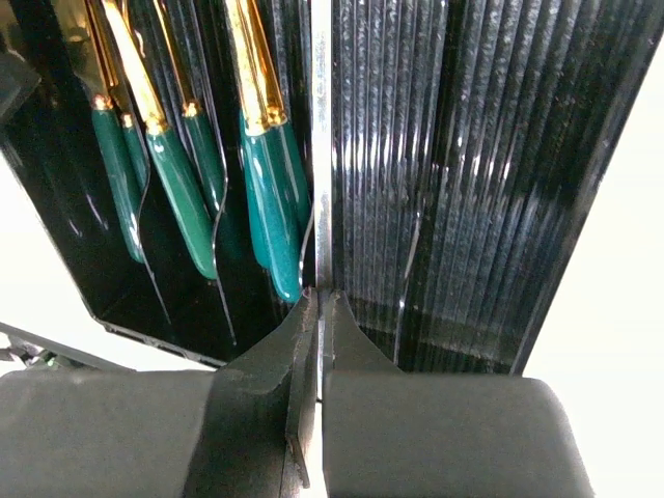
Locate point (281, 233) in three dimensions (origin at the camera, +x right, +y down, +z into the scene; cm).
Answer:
(-2.5, -0.5, 17.0)

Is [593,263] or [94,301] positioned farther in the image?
[94,301]

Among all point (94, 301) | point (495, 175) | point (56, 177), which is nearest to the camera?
point (495, 175)

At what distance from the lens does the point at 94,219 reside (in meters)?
0.219

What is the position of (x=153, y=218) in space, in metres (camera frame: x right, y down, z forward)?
(-0.094, -0.014, 0.203)

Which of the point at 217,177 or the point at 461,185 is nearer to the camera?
the point at 461,185

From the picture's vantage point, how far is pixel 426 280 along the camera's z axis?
0.183m

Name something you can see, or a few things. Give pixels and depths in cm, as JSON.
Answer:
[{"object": "thin grey chopstick", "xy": [321, 157], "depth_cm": 11.6}]

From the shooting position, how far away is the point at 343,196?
174 millimetres

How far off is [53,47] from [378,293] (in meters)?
0.182

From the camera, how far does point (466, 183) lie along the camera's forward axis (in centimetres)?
15.1

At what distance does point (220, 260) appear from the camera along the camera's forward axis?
0.197 meters

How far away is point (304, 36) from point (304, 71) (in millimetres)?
11

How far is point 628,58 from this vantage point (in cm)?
11.4

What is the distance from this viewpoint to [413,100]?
141 mm

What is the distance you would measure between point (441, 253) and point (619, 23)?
0.315ft

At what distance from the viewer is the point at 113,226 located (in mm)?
228

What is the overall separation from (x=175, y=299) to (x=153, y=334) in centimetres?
2.3
